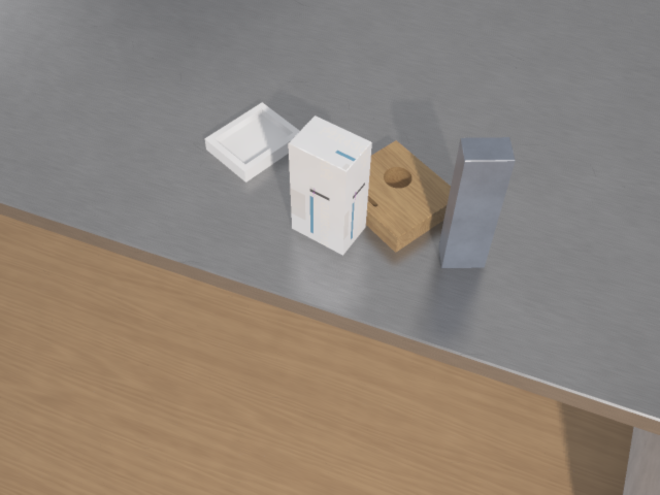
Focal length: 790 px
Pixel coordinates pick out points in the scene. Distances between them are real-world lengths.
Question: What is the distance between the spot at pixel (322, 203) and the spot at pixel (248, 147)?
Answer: 0.185 meters

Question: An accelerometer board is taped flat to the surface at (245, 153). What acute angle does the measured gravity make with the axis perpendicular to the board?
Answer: 0°

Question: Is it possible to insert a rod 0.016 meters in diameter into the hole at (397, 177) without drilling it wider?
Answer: yes

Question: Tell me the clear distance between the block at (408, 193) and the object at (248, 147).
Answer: 0.086 meters

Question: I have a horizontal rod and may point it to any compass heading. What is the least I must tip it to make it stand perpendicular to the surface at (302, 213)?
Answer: 0°

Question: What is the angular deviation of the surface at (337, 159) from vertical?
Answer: 89°

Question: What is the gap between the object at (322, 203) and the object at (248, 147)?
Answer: 0.082 meters

